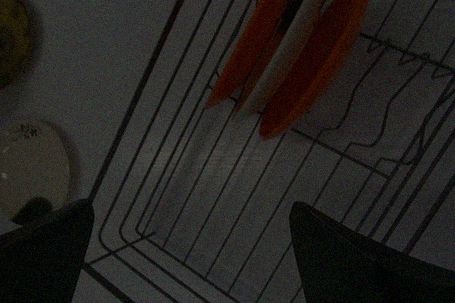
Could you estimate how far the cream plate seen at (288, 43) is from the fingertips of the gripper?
15.5 centimetres.
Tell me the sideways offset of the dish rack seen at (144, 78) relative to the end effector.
Left by 6.7 centimetres.
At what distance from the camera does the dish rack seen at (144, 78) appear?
42.7 centimetres.
